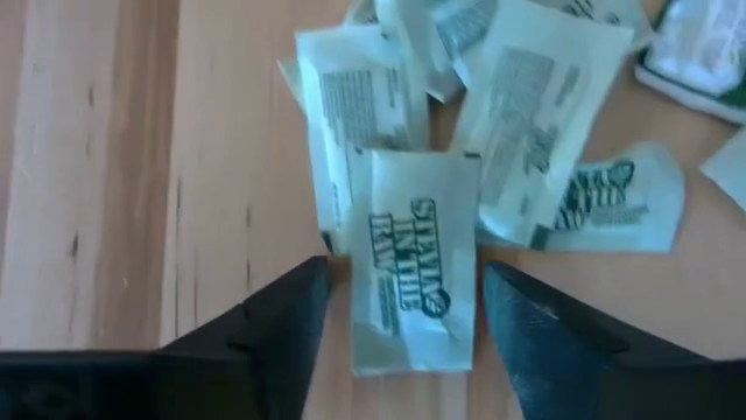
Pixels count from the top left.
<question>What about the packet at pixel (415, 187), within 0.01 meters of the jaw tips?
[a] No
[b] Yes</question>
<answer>a</answer>
